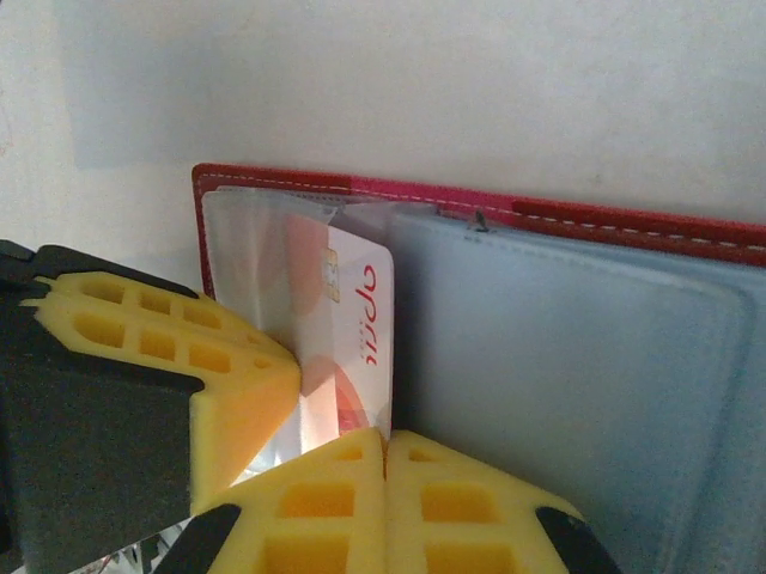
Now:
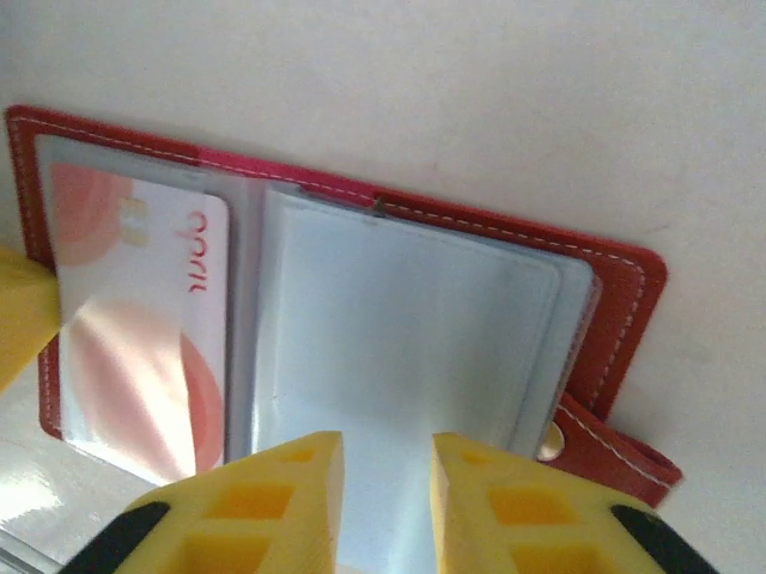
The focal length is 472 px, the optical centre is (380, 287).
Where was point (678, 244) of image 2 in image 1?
out of view
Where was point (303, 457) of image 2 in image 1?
on the gripper
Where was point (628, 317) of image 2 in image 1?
out of view
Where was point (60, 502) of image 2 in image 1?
hidden
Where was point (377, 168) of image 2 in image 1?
[518, 176]
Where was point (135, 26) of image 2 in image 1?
[299, 79]
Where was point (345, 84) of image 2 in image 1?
[479, 92]
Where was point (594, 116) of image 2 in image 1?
out of view
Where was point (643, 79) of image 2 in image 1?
out of view
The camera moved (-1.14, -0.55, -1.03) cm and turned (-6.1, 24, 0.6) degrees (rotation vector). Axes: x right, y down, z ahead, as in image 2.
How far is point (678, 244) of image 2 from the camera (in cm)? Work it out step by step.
Match in image 1: out of view, so can't triangulate
Depth: about 8.8 cm
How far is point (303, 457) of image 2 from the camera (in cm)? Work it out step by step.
Match in image 1: it moves with the camera, so can't triangulate
Depth: about 8.0 cm
